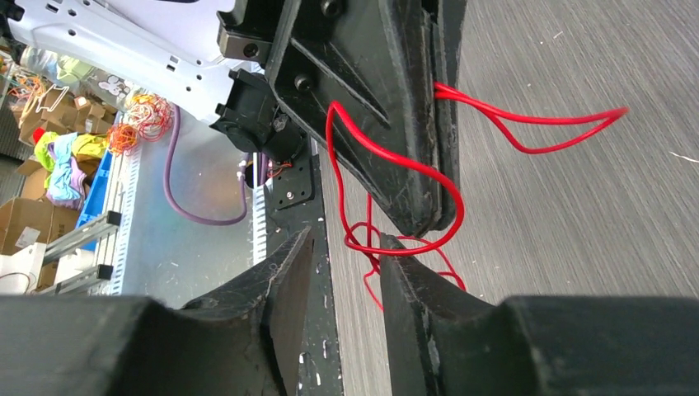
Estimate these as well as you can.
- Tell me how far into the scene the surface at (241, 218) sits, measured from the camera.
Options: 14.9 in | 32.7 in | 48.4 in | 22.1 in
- 22.1 in
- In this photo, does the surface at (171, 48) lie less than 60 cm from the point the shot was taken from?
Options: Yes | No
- Yes
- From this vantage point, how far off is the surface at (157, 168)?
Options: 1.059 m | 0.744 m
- 0.744 m
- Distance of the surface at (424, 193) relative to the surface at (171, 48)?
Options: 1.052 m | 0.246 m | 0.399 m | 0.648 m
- 0.399 m
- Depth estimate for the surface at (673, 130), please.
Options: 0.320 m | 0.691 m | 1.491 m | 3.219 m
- 0.320 m
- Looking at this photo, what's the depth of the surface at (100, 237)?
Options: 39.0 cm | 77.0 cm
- 77.0 cm
